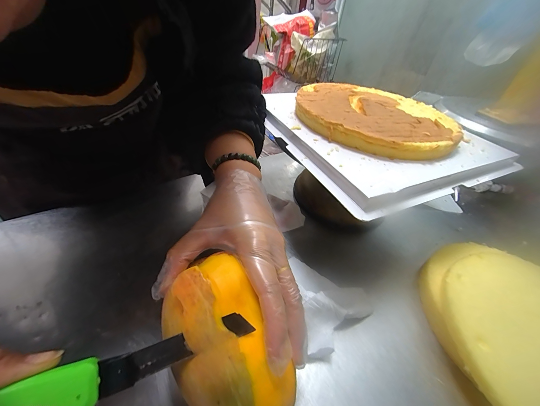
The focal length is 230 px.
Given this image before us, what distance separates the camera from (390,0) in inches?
38.31

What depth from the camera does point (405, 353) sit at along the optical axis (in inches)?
10.53

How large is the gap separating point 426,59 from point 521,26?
12.64 inches

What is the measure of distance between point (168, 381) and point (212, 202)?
0.582 ft

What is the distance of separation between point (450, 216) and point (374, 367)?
0.367m

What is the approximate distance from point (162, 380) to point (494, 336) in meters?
0.350

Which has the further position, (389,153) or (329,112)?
(329,112)

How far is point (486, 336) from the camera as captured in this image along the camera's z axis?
0.821 ft

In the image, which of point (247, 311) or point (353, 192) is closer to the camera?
point (247, 311)

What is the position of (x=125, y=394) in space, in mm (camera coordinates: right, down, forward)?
(-135, 178, 217)

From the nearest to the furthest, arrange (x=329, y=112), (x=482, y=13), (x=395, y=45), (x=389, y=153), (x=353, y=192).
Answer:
1. (x=353, y=192)
2. (x=389, y=153)
3. (x=329, y=112)
4. (x=482, y=13)
5. (x=395, y=45)

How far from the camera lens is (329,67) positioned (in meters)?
1.135

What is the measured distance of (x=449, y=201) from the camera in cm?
50.8

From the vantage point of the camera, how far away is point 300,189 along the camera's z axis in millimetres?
463

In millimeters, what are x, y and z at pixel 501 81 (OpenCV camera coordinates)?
(695, -362, 697)

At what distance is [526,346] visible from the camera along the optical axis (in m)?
0.249

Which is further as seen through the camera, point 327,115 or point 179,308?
point 327,115

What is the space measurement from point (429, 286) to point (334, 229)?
15.2 cm

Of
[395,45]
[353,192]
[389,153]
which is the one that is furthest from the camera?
[395,45]

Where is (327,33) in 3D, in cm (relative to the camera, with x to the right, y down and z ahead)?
(25.1, -74.6, 102.5)

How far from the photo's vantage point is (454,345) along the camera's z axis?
0.828ft

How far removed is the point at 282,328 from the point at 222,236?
9.5 cm

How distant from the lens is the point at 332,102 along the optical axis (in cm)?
35.1
